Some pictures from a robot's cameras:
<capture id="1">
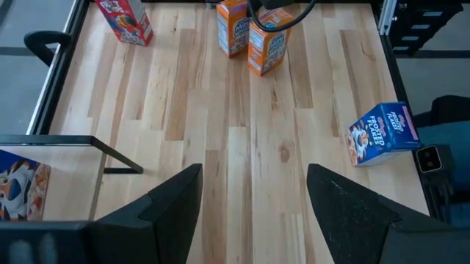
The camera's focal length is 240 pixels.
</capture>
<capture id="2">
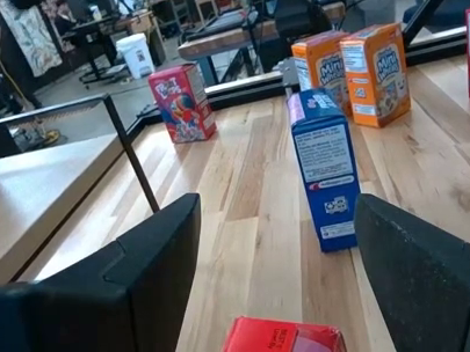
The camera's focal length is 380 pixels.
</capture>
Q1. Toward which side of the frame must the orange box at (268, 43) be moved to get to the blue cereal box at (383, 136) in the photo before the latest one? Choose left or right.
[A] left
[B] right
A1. B

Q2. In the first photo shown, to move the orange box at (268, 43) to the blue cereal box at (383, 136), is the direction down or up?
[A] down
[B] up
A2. A

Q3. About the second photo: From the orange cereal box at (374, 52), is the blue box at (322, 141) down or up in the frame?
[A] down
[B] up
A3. A

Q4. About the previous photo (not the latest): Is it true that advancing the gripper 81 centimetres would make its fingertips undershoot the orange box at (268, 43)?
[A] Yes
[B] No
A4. B

